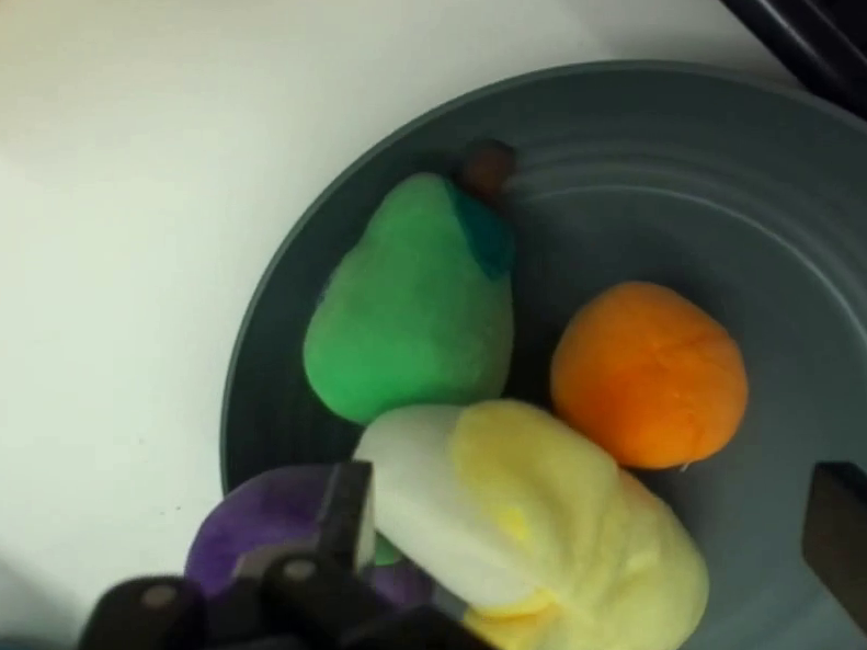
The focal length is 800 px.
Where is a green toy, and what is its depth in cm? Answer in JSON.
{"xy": [407, 346], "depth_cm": 21.6}
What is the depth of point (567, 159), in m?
0.243
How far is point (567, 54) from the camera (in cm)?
25.1
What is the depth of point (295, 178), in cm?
27.1
